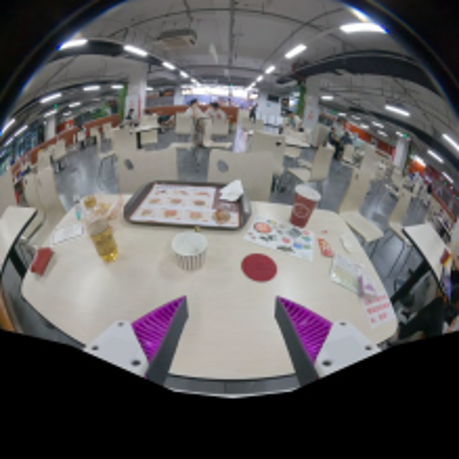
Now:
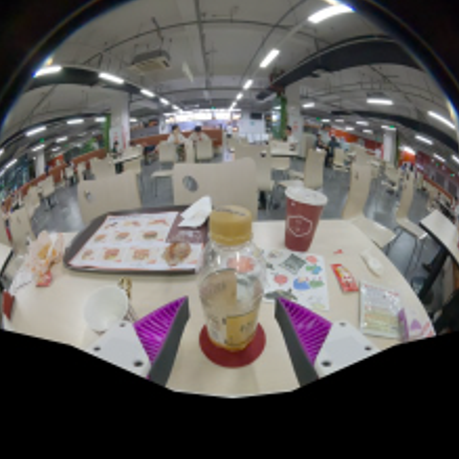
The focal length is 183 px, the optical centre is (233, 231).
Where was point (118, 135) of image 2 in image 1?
[134, 103]
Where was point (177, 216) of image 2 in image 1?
[216, 191]
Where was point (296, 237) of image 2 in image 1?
[298, 218]
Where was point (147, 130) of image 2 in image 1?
[162, 100]
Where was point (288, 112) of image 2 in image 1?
[305, 100]
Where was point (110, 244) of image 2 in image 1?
[166, 206]
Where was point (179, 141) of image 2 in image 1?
[196, 115]
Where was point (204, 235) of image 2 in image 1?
[238, 207]
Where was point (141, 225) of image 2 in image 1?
[189, 194]
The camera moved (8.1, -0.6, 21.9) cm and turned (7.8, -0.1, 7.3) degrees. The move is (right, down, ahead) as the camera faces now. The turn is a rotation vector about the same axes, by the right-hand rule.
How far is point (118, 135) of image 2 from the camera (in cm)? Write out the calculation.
In image 1: (134, 103)
Lens distortion: too large to triangulate
Estimated depth ~ 489.5 cm
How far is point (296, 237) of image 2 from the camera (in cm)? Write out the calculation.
In image 1: (298, 218)
Lens distortion: small
Corrected for the turn = (298, 218) rotated by (-7.8, 0.1, -7.3) degrees = (298, 235)
Parallax in x = 298 - 296 = 2 px, too small to triangulate
Estimated depth ~ 37.2 cm
